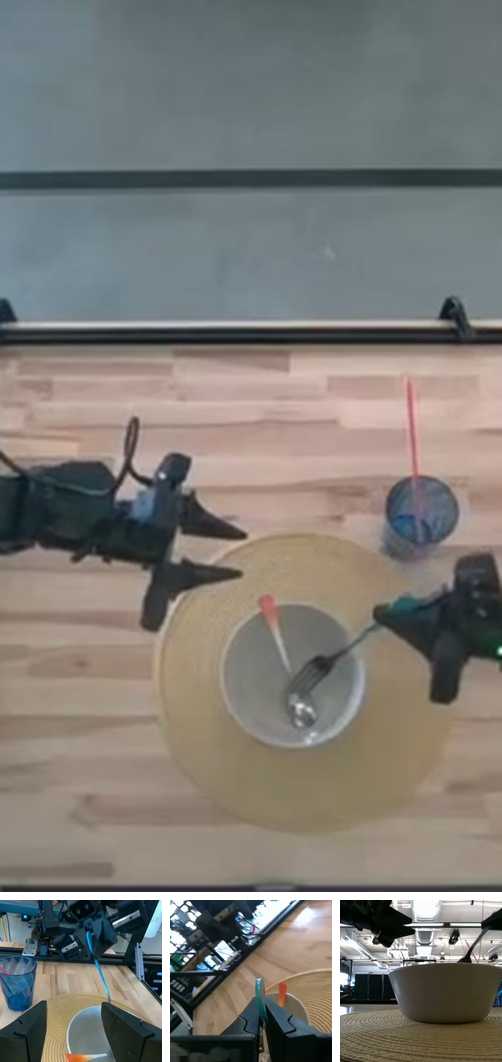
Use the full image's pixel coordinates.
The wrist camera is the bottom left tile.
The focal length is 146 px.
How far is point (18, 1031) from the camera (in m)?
0.06
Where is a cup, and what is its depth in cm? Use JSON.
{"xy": [17, 985], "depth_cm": 30.7}
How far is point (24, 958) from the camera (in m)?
0.35
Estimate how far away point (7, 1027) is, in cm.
6.6
